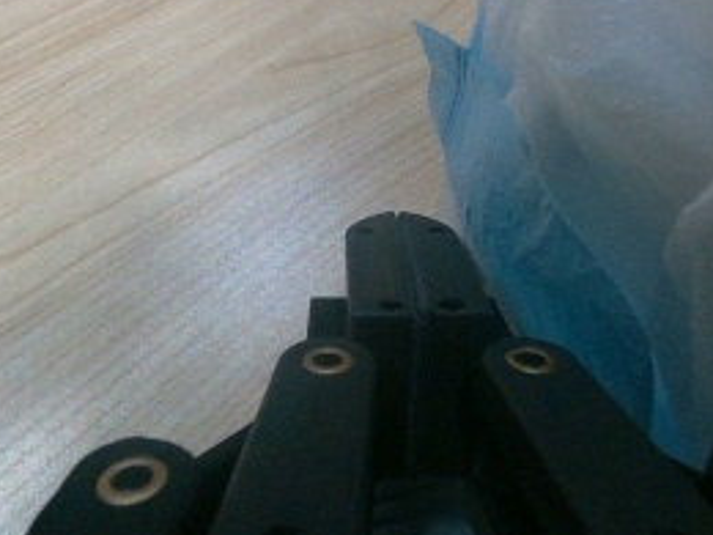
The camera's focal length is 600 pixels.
**quick q: the spot at (596, 399) under 9 centimetres from the cam?**
Yes

**Tell me how far it is between the spot at (127, 1) and the spot at (596, 399).**
Just about 16.2 centimetres.

**How far off is the spot at (360, 209) from whoever took this picture?**
Around 14.4 centimetres.

**What's nearer the camera in this picture, the spot at (448, 533) or the spot at (127, 1)?**
The spot at (448, 533) is closer.

